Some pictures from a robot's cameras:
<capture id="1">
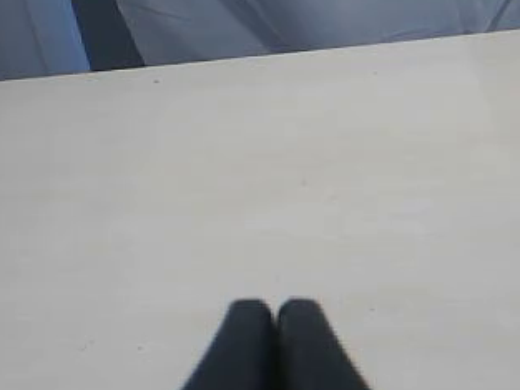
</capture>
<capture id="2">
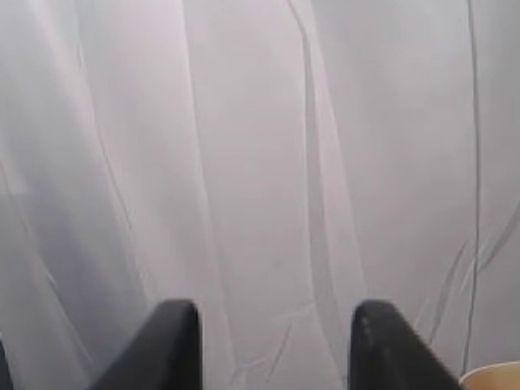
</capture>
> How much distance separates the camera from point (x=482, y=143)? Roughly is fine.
32in
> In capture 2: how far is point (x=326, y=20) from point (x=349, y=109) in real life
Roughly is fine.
4in
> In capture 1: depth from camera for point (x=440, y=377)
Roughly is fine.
14in
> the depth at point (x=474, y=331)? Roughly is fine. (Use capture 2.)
34in
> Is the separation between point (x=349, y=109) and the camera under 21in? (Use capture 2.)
no
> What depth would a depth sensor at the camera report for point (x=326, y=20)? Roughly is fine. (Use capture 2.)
31in
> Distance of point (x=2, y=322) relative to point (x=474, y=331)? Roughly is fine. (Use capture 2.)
21in
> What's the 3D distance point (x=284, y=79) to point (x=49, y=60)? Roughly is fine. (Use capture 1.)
23in
